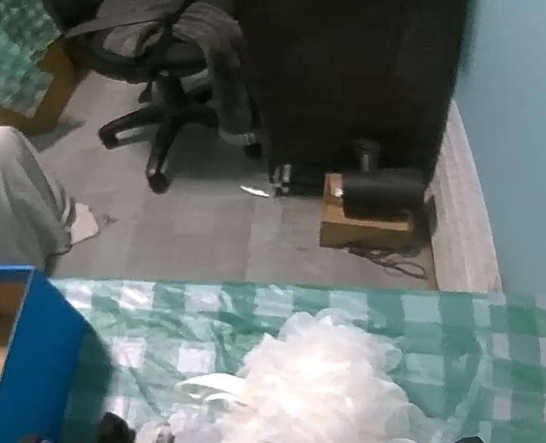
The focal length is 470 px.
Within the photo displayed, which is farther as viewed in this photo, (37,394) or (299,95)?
(299,95)

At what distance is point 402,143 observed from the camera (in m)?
1.136

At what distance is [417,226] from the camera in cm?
122.4

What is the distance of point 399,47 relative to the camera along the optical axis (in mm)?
915

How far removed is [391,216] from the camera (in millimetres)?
1174

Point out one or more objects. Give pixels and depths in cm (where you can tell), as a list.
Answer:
- white mesh bath pouf (310, 412)
- green checked cloth (522, 352): 36.8 cm

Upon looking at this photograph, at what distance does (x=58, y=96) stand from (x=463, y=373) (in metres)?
1.874

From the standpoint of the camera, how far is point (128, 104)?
1745mm

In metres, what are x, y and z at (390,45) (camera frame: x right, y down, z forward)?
(0.244, -0.376, 0.914)

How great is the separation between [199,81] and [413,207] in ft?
2.843

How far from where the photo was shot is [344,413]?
25.2 cm

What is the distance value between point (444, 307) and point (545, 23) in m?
0.421

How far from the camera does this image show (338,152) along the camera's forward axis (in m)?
1.202

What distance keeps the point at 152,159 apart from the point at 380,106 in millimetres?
708

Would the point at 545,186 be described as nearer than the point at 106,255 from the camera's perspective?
Yes

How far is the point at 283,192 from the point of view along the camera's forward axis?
4.547 ft

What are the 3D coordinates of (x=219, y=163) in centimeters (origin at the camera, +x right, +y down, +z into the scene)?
(-16.9, -18.8, 148.7)

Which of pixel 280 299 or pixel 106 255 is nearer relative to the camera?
pixel 280 299
